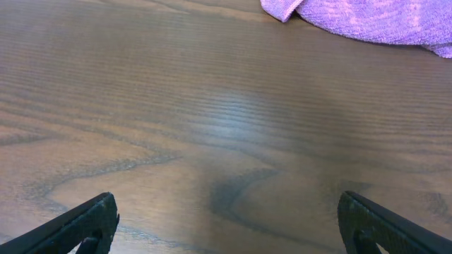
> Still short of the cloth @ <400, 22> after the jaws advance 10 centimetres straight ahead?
yes
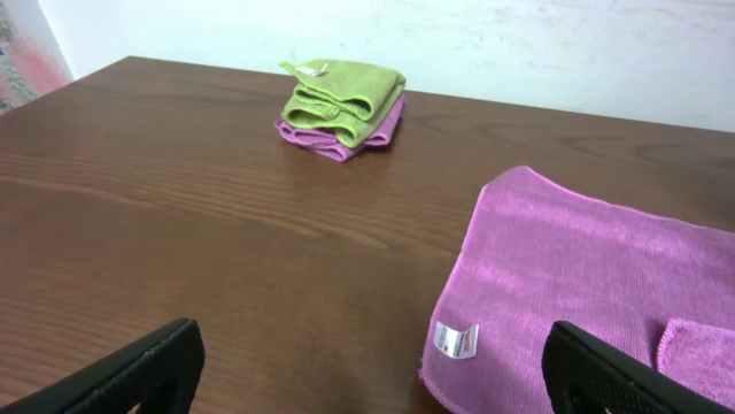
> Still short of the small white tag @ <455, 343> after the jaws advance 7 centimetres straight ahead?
yes
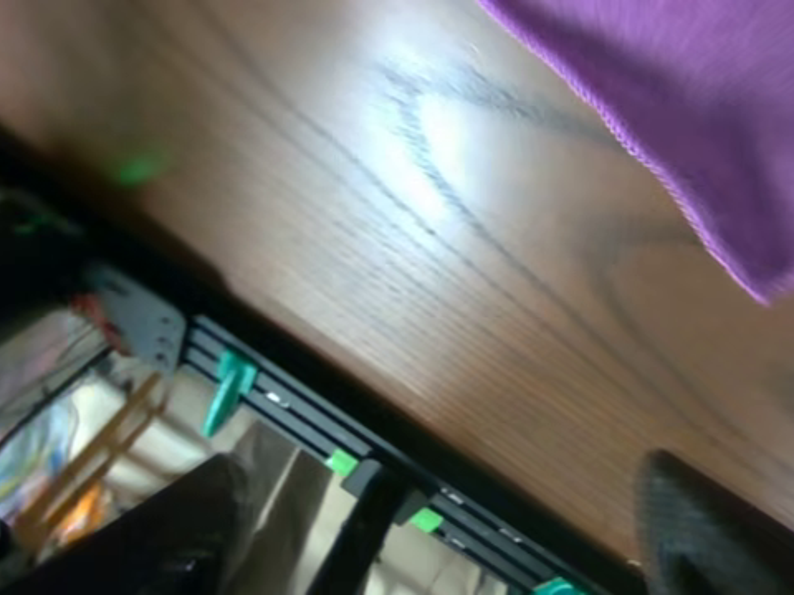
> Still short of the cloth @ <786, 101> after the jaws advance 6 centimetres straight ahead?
yes
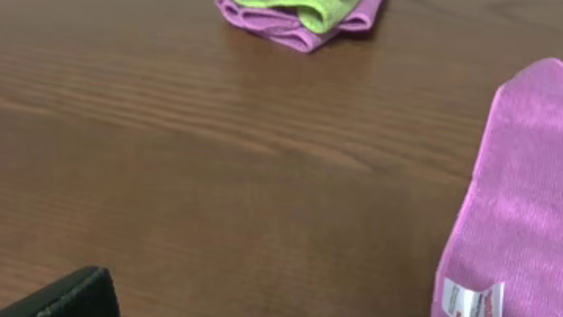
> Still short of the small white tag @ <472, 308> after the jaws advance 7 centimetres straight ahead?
yes
